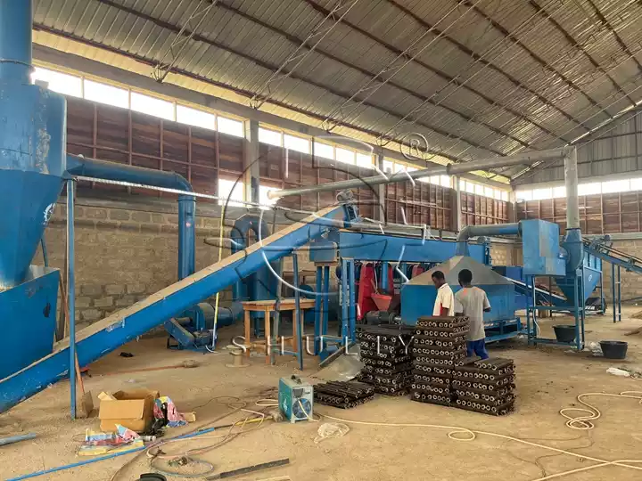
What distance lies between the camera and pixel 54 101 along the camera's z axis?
5.06 meters

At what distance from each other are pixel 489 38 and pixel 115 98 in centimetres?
1149

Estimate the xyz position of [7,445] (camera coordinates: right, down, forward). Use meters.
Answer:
(-2.87, 1.88, 4.43)

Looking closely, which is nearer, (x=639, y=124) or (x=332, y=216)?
(x=332, y=216)

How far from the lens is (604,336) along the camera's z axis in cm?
1235

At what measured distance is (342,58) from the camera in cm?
1452

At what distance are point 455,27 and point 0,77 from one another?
13094mm

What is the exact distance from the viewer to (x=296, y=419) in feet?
16.8

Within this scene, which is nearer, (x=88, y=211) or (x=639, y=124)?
(x=88, y=211)

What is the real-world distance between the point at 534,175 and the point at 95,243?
2412cm

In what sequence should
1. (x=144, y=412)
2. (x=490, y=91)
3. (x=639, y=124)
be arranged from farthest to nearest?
(x=639, y=124)
(x=490, y=91)
(x=144, y=412)

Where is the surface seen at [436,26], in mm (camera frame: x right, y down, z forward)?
(3409, -6331, 14305)

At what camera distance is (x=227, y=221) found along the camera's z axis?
541 inches

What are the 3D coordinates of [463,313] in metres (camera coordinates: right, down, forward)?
(2.15, 1.11, 7.31)

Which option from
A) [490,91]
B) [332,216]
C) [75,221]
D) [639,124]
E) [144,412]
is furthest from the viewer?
[639,124]

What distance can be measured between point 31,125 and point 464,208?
22.4m

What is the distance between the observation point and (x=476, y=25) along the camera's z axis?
48.5ft

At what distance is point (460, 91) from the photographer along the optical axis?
17906mm

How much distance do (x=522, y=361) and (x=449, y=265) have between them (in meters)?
2.19

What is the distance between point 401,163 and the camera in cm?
2130

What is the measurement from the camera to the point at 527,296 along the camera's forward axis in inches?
422

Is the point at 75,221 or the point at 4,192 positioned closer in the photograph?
the point at 4,192

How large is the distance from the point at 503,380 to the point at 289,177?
1187 centimetres
